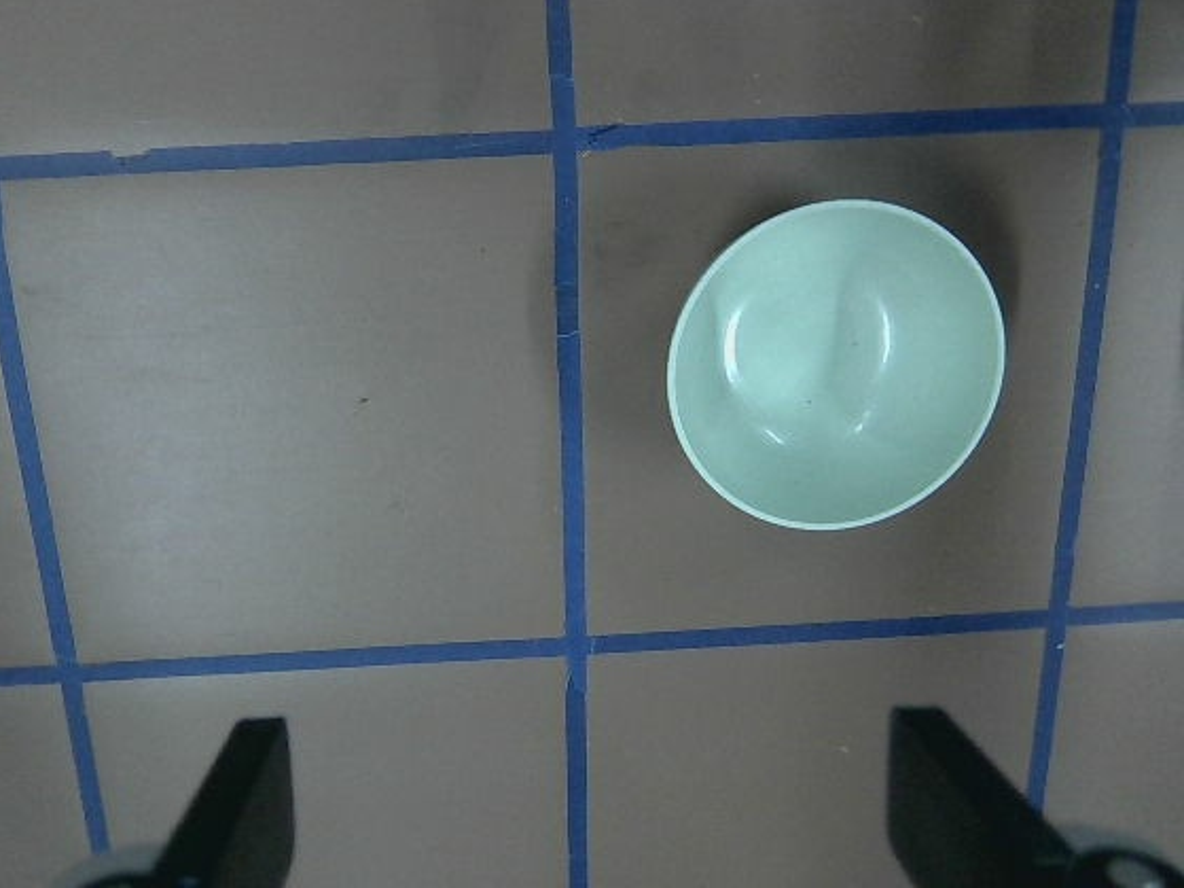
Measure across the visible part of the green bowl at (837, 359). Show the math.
Actual size ≈ 13.3 cm
Opposite edges: (835, 202), (835, 528)
Size in the image = 528 - 202 = 326 px
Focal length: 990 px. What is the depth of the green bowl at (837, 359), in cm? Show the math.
Depth = focal length * actual size / size in the image = 990 * 13.3 / 326 = 40.4 cm
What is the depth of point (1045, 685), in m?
0.492
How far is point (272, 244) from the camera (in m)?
0.424
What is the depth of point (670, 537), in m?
0.465
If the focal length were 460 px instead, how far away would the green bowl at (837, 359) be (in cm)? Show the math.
Depth = focal length * actual size / size in the image = 460 * 13.3 / 326 = 18.8 cm
